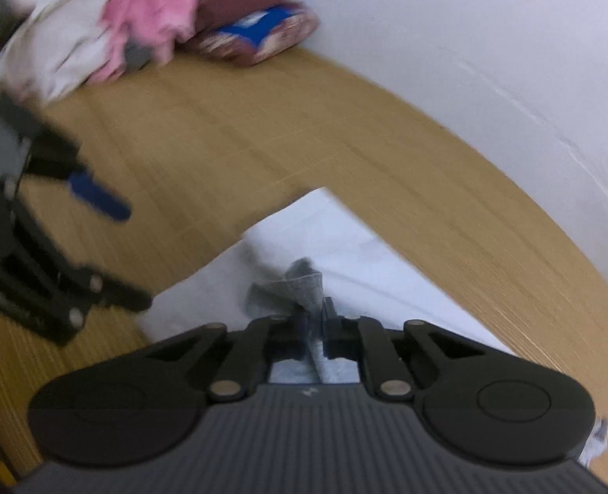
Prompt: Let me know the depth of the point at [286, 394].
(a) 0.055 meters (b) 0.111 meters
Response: (a)

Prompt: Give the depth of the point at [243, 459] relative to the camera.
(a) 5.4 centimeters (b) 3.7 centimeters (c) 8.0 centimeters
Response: (b)

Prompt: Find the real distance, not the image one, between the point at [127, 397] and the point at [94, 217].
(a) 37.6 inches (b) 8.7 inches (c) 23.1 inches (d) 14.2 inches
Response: (b)

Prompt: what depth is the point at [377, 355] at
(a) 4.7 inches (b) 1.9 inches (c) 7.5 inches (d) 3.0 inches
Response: (d)

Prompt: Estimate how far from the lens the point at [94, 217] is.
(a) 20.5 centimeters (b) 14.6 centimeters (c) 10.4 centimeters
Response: (a)

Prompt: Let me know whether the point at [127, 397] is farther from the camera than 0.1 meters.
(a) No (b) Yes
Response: (a)

